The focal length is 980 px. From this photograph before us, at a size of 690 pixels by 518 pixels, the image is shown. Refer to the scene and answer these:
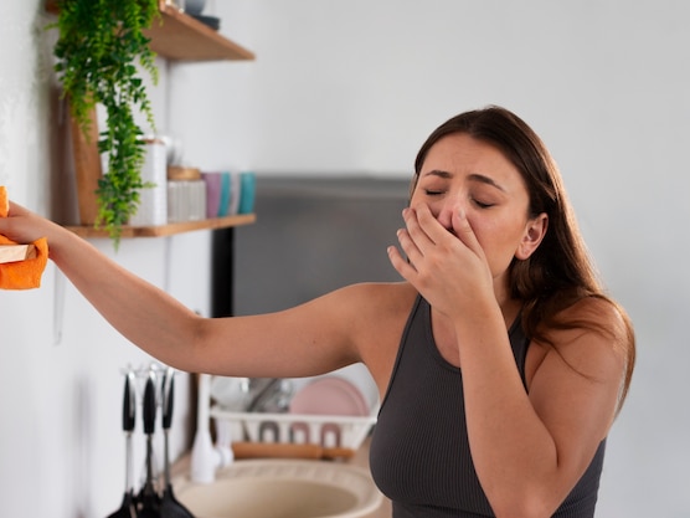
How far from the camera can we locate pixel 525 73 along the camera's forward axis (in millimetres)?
3030

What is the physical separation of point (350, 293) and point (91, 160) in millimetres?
496

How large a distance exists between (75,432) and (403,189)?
1409 millimetres

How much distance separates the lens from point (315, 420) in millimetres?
2493

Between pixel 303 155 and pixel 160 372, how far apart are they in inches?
48.8

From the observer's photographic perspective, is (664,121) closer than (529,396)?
No

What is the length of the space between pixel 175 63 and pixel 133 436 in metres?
0.90

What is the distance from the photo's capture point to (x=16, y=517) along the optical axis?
1547mm

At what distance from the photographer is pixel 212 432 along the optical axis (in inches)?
104

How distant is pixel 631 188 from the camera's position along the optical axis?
3.02 m

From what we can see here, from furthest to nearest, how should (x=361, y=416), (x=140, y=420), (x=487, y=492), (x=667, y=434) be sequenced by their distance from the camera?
(x=667, y=434)
(x=361, y=416)
(x=140, y=420)
(x=487, y=492)

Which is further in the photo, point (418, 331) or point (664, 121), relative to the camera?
point (664, 121)

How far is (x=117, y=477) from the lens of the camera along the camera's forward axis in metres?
2.02

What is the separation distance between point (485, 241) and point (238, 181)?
1284 mm

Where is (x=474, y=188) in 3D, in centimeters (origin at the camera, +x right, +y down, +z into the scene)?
(17, -9, 129)

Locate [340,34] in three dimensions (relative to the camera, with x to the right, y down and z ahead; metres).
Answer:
(-0.01, -0.70, 3.06)

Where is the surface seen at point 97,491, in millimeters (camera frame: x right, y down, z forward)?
(-482, 452, 1907)

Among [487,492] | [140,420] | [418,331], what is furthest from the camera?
[140,420]

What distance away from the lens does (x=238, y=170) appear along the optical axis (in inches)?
119

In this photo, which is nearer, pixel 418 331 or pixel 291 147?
pixel 418 331

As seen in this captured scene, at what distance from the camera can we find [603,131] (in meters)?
3.02

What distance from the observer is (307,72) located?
3.08 m

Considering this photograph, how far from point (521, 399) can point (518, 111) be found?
77.8 inches
